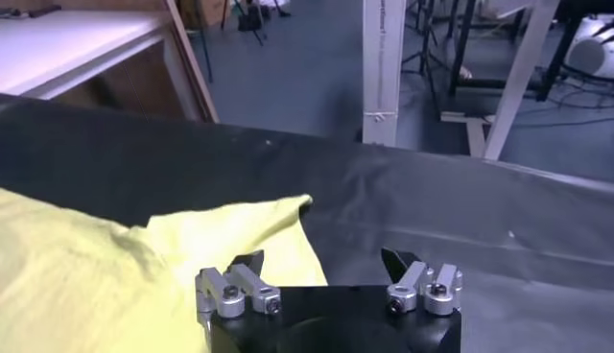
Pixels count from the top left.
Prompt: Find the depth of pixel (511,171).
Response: The depth is 33.4 centimetres.

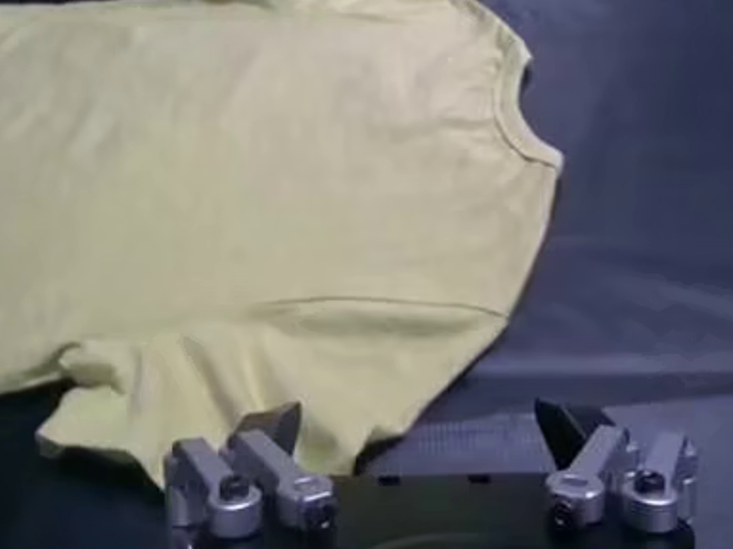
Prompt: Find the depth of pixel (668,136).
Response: The depth is 37.3 centimetres.

